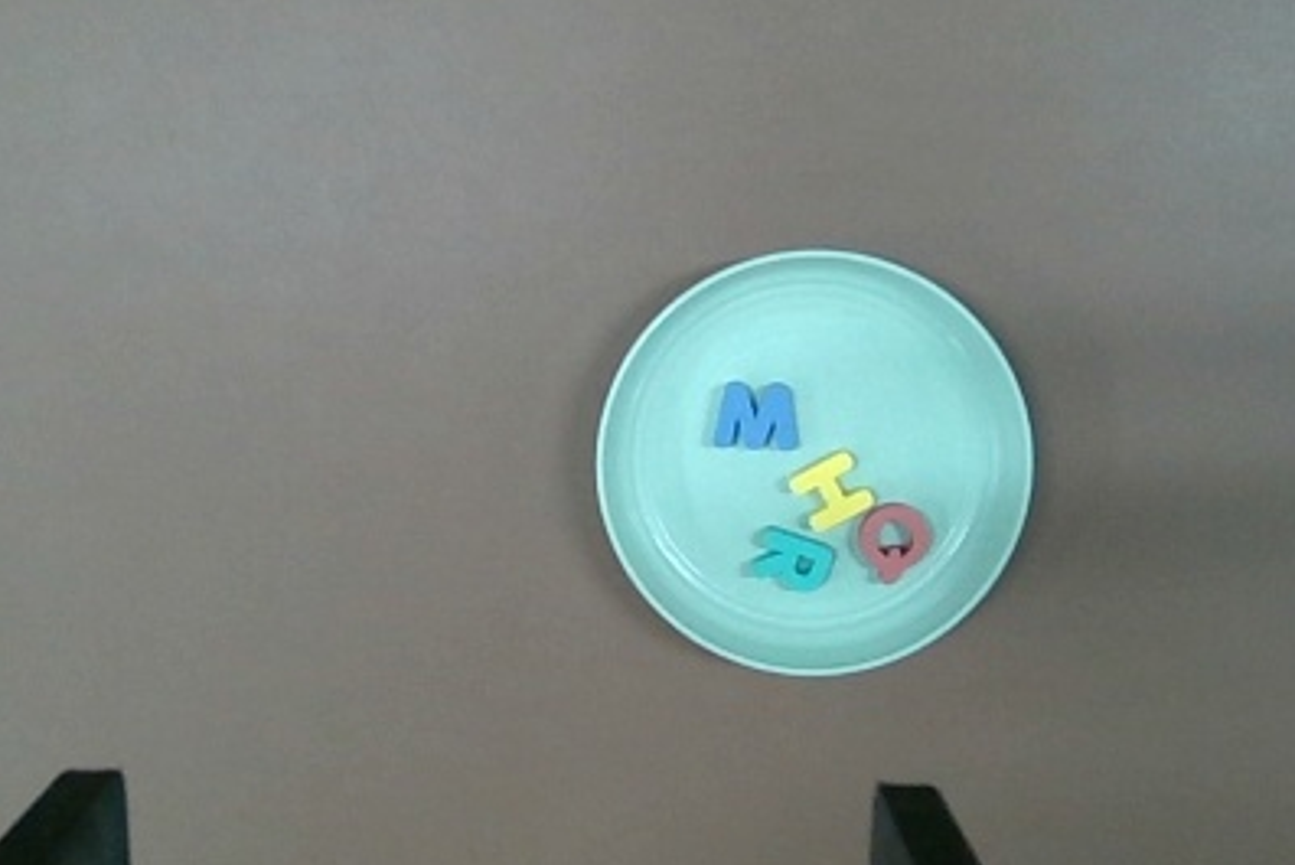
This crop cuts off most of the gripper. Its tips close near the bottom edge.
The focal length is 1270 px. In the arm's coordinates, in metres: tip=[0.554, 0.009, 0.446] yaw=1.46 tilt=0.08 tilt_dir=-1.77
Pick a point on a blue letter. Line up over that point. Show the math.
Blue letter: pixel (748, 419)
Spot straight below the gripper: (632, 424)
Offset right in the image ≈ 0.055 m
Offset up in the image ≈ 0.001 m
Image right, in the arm's axes = (cos(yaw), sin(yaw)) = (cos(1.46), sin(1.46)) = (0.111, 0.994)
Image up, in the arm's axes = (-sin(yaw), cos(yaw)) = (-0.994, 0.111)
Move = offset right × image right + offset up × image up = 0.055 × (0.111, 0.994) + 0.001 × (-0.994, 0.111) = (0.005, 0.055) m
New position = tip + move = (0.554, 0.009) + (0.005, 0.055) = (0.559, 0.064) m
Length of the move = √(0.005² + 0.055²) = 0.055 m
Lined up before the move (within 0.02 m)? 0.055 ≥ 0.02, so no
